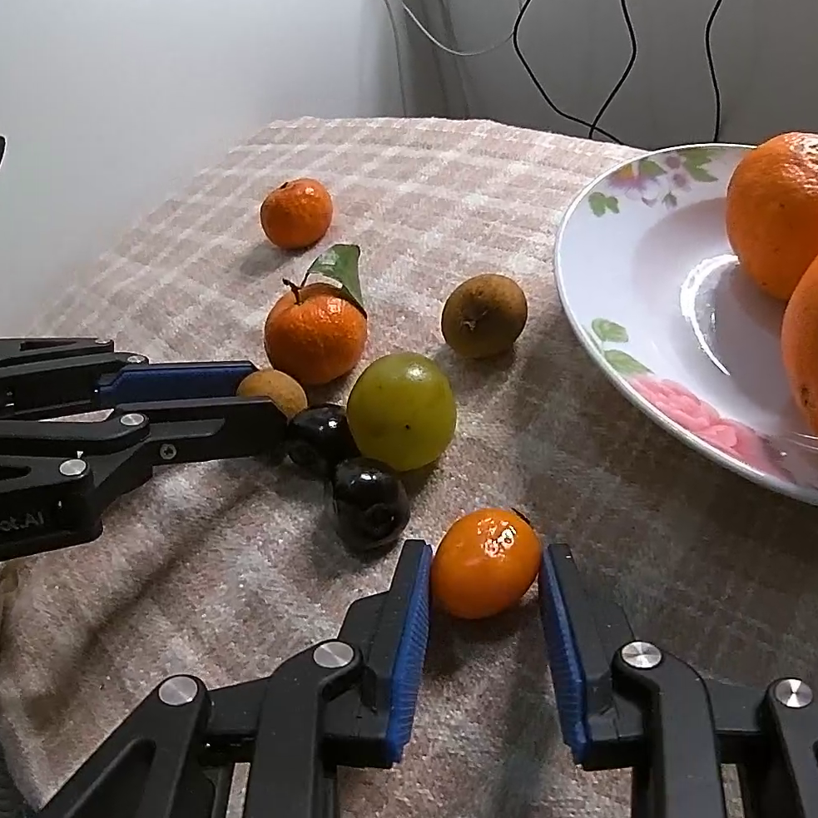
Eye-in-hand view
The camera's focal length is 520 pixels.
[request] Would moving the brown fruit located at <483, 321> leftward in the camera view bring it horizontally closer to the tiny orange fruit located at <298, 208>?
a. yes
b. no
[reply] a
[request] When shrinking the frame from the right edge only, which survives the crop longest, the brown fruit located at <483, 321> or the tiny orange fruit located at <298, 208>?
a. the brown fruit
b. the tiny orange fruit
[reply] b
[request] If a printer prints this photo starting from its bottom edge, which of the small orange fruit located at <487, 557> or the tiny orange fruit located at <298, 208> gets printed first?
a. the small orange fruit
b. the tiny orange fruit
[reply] a
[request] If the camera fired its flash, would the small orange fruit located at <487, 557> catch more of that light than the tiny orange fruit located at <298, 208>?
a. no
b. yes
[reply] b
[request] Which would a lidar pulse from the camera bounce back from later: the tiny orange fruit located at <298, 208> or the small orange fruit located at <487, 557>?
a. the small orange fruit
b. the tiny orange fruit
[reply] b
